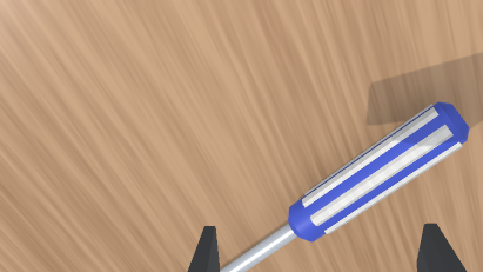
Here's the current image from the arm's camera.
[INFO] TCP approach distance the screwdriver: 43 millimeters.
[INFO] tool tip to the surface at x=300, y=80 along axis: 58 millimeters.
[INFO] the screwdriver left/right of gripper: Right.
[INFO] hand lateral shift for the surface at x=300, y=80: Left 3 millimeters.
